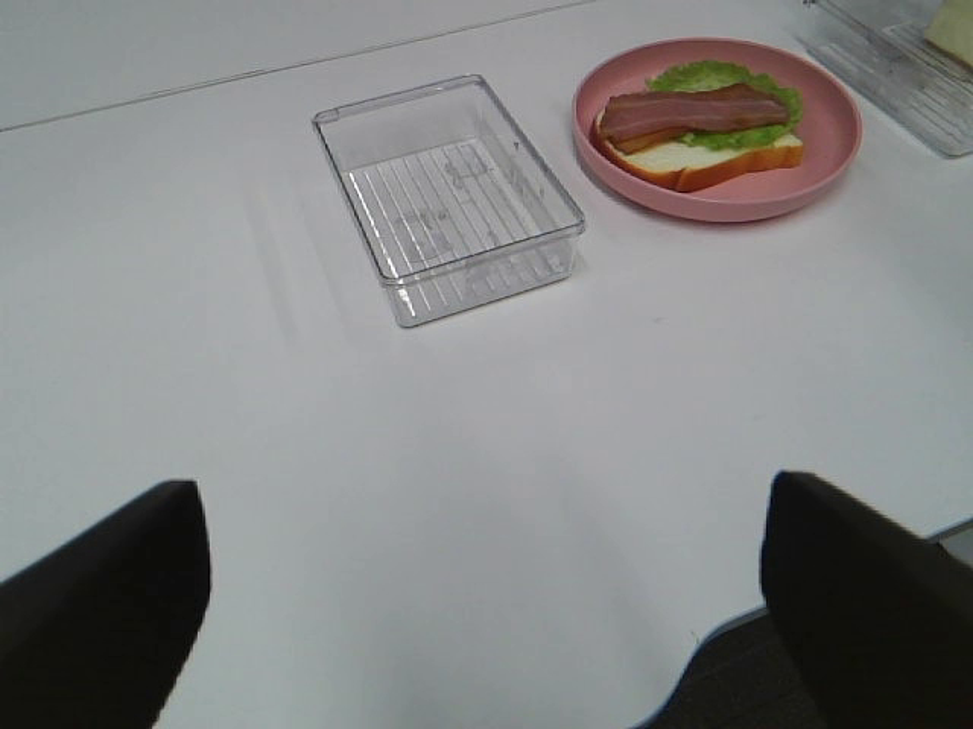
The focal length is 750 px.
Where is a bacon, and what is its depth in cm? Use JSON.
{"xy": [735, 107], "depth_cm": 56.1}
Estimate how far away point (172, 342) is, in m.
0.48
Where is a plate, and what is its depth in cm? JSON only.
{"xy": [829, 128], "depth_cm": 57.0}
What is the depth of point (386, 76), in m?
0.67
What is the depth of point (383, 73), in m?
0.67
